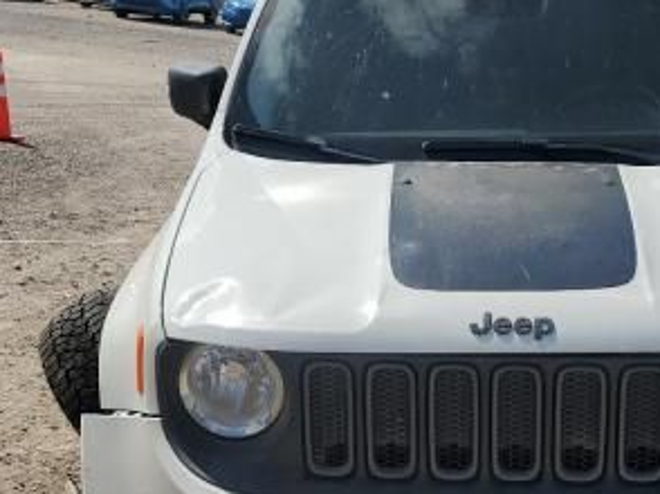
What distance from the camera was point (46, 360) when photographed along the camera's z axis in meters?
3.91

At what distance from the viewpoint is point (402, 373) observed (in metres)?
2.53

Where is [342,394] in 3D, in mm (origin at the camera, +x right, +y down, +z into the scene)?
(29, 334, 2554)

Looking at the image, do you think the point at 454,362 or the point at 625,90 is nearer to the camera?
the point at 454,362

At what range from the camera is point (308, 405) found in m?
2.57

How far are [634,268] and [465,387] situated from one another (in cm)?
52

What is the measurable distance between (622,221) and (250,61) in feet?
5.01

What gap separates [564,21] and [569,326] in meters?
1.60

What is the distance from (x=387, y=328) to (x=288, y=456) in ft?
1.24

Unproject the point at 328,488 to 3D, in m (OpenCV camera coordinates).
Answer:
(0.00, 0.55, 2.54)

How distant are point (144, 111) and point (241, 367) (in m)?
12.9

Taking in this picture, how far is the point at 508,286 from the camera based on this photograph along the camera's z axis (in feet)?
8.54

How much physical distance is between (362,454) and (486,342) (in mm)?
385

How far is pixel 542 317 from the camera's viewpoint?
2509 millimetres

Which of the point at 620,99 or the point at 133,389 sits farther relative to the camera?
the point at 620,99

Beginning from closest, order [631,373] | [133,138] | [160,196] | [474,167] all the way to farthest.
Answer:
1. [631,373]
2. [474,167]
3. [160,196]
4. [133,138]

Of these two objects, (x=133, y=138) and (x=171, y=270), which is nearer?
(x=171, y=270)

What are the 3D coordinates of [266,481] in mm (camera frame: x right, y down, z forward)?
(-145, 535, 2567)

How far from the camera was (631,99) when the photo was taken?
357 centimetres

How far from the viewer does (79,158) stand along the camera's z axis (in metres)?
11.2

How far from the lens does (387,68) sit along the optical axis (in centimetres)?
370

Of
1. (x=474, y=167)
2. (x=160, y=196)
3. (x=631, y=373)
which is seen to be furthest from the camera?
(x=160, y=196)

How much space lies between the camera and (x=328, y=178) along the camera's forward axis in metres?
3.22
